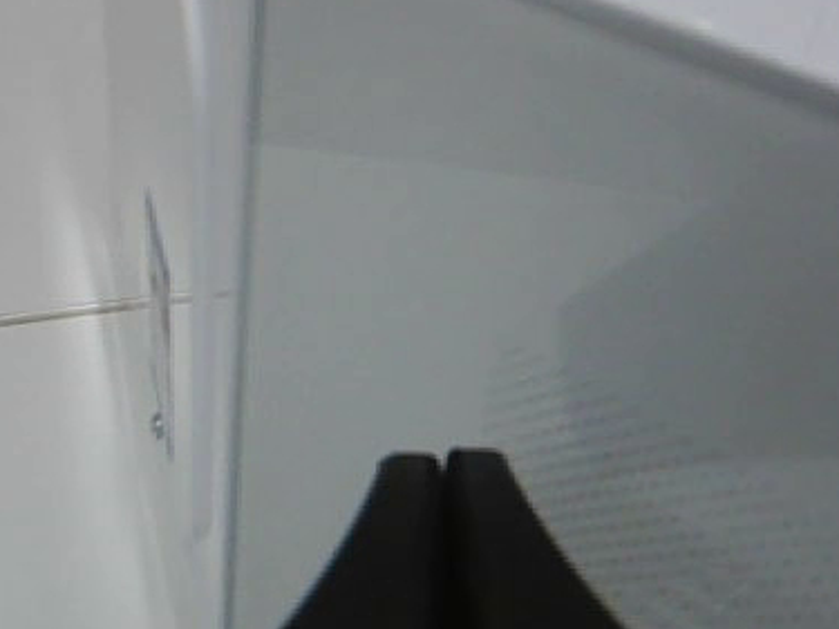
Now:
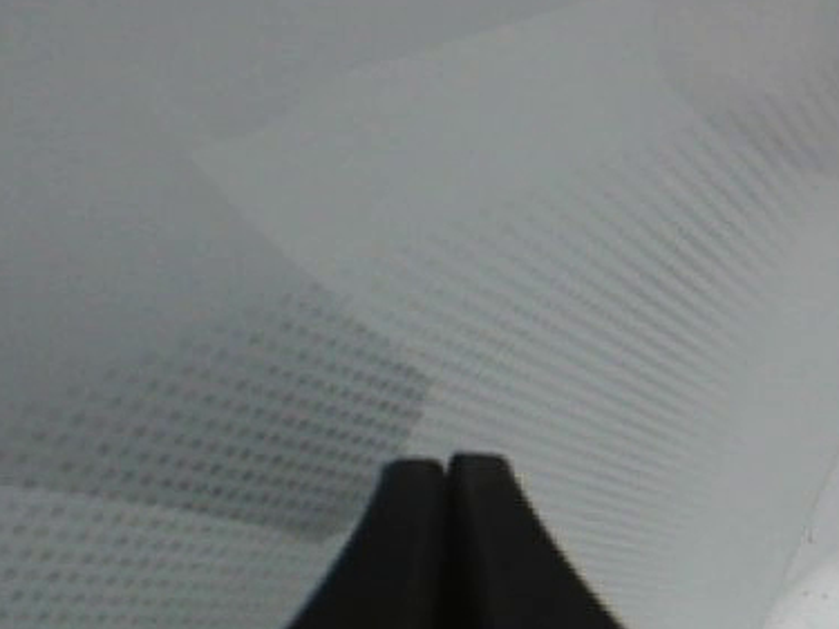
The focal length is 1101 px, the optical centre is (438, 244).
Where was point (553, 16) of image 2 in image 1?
out of view
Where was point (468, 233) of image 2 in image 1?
out of view
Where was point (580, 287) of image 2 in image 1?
out of view
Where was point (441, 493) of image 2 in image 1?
on the gripper
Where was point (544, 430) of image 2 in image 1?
out of view
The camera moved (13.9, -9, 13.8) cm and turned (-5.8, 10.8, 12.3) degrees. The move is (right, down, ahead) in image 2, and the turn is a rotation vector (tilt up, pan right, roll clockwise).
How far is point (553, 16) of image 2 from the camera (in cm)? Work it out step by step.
Match in image 1: out of view, so can't triangulate
Depth ~ 10.8 cm
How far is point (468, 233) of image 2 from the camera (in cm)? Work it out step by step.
Match in image 1: out of view, so can't triangulate
Depth ~ 11.7 cm
